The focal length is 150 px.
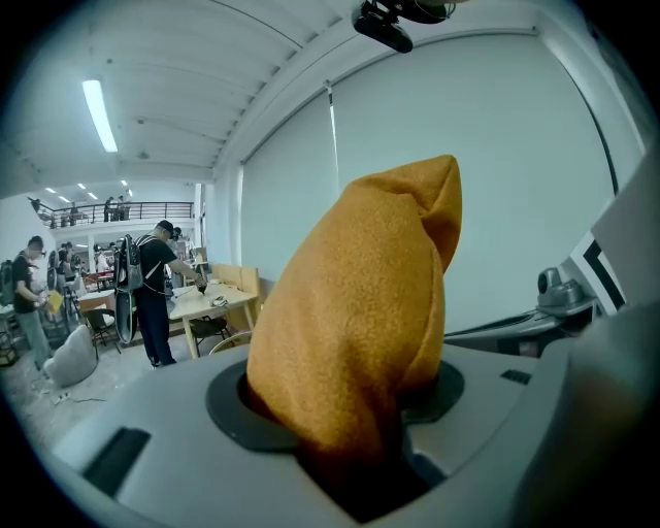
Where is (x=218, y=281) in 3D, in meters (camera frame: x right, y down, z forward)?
(-1.671, 0.274, 2.001)

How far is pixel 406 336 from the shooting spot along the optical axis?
56mm

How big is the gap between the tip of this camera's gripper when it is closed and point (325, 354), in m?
0.058

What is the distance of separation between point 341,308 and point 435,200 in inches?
2.84

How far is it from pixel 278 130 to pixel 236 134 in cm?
66.9

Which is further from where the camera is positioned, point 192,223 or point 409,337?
point 192,223

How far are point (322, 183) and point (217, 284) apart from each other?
2.007 m

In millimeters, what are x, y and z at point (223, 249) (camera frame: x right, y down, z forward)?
(-1689, -211, 2152)

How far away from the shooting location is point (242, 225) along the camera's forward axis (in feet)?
6.497

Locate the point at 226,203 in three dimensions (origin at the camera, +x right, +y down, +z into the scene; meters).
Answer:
(-1.536, -0.863, 1.954)

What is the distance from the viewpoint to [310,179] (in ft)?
3.792

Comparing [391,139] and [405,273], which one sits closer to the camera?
[405,273]

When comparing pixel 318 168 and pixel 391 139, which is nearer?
pixel 391 139

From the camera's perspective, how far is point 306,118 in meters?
1.124

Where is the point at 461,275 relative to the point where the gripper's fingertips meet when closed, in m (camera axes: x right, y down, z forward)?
(0.617, 0.011, 0.512)

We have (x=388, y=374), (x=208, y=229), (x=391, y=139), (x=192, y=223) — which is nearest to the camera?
(x=388, y=374)

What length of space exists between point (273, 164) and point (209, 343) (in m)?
2.306

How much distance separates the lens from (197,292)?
4.987 ft

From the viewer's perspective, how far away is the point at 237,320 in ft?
5.505

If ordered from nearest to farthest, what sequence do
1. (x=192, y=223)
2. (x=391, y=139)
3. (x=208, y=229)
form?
(x=391, y=139)
(x=208, y=229)
(x=192, y=223)

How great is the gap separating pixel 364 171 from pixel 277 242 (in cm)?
103.1

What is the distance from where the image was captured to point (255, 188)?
1.729m

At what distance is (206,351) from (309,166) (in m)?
2.294

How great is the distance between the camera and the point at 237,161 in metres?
1.908

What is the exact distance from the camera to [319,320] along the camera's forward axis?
0.202 ft

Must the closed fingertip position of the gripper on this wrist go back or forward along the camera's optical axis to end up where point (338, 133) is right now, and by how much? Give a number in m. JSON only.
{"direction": "forward", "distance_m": 0.839}

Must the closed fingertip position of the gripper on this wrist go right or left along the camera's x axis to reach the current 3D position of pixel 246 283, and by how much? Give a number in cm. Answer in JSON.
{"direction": "left", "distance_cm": 93.5}
